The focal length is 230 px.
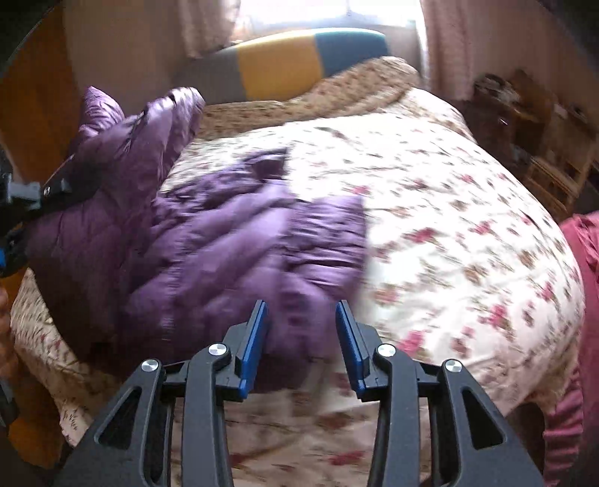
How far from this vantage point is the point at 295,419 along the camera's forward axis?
0.492 ft

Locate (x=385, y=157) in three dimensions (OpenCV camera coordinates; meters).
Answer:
(0.167, -0.181, 0.394)

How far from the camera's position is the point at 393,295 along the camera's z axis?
0.692 feet

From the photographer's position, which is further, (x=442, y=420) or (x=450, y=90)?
(x=450, y=90)

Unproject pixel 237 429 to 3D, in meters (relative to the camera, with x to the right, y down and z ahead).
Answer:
(-0.051, 0.150, 0.148)

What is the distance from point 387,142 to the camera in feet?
1.45

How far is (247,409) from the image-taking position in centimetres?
15.9

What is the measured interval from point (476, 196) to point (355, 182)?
0.683ft

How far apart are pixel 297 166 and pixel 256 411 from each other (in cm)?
39.6

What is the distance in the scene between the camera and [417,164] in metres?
0.36

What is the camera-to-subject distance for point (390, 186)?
33.0 cm

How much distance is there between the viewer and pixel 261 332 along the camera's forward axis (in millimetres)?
98

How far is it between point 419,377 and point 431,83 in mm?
1469

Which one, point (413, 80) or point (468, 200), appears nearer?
point (468, 200)

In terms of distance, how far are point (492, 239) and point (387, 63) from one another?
1070 mm

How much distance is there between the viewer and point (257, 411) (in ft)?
0.52

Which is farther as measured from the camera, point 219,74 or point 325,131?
point 219,74
